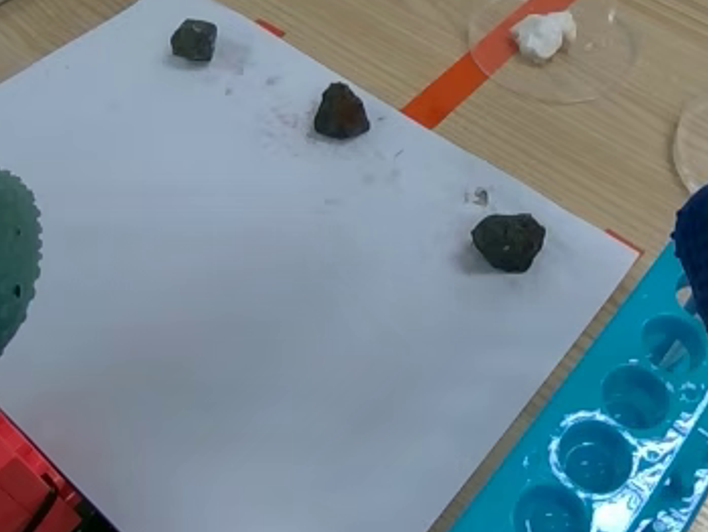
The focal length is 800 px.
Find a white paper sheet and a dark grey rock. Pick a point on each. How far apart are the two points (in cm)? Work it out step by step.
White paper sheet: pixel (270, 356), depth ~ 30.8 cm
Dark grey rock: pixel (510, 238), depth ~ 32.8 cm
Gap across the image ~ 10.4 cm
Depth gap = 32.8 - 30.8 = 2.0 cm
Straight-line distance = sqrt(gap across the image**2 + depth gap**2) = sqrt(10.4**2 + 2.0**2) = 10.6 cm
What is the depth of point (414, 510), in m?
0.273
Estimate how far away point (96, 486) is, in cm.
27.4
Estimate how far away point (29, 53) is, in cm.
40.7
